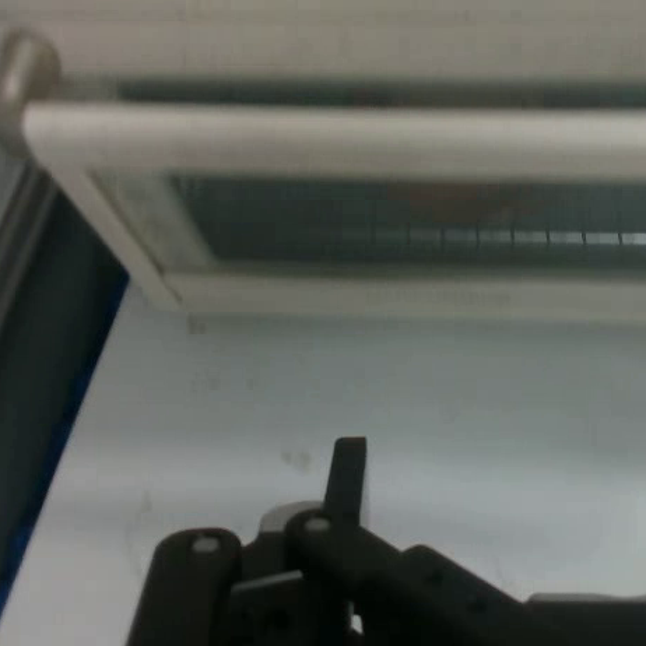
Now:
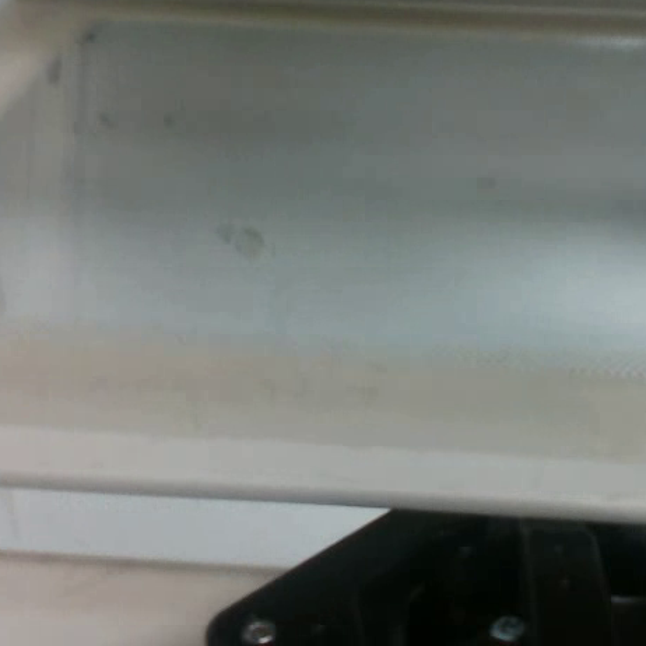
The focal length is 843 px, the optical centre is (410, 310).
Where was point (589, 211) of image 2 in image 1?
[513, 431]
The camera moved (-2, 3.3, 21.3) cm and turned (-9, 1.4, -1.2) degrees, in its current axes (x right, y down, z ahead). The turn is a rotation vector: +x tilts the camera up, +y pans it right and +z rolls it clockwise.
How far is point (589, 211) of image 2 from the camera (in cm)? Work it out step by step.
In image 1: (513, 431)
Lens distortion: small
Without the rotation = (513, 431) rotated by (9, -1.4, 1.2) degrees = (490, 300)
Disparity in x = 490 - 589 = -99 px
Pixels from centre = 490 - 410 = 80 px
Depth = (focal length · move right - pixels from centre · move ahead) / disparity = (843 · (-2) - 80 · 21.3) / (-99) = (-1686 - 1704) / (-99) = -3390 / (-99) = 34.2 cm
